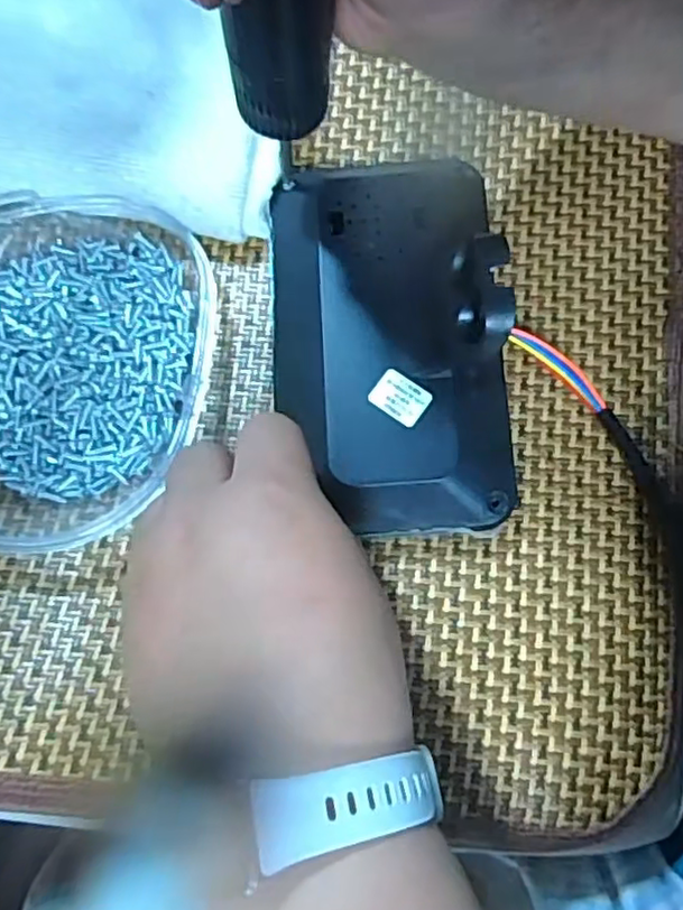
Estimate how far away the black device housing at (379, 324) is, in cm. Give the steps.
Endpoints: (391, 163), (398, 535)
Real size ≈ 13.9 cm
Size in the image = √((398 − 391)² + (535 − 163)²) = 372 px
Focal length ≈ 710 px
Depth = focal length × real size / size in the image = 710 × 13.9 / 372 = 26.5 cm
